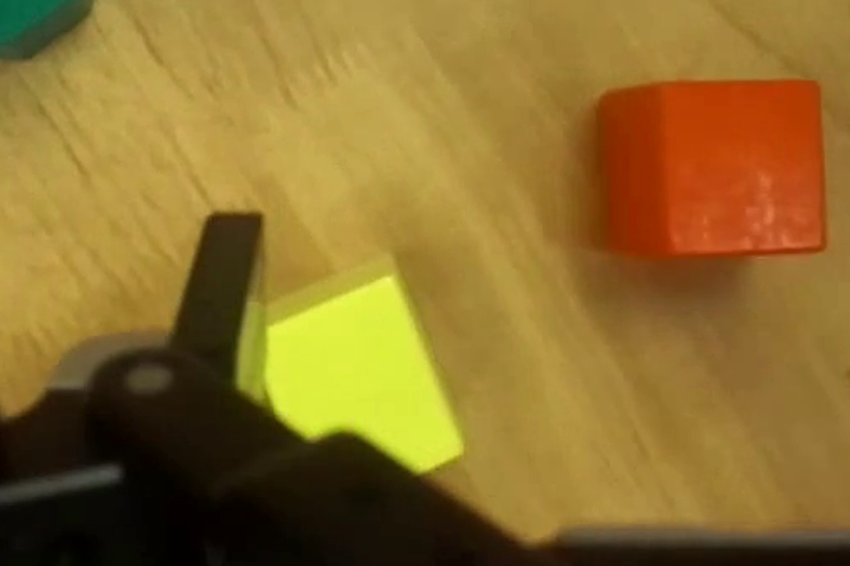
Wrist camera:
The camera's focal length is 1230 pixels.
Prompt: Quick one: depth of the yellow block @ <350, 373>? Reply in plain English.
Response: Estimated at 210 mm.

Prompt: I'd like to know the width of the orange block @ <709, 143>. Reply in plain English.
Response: Approximately 40 mm.

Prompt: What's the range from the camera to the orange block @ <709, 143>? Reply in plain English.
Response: I'd estimate 225 mm.

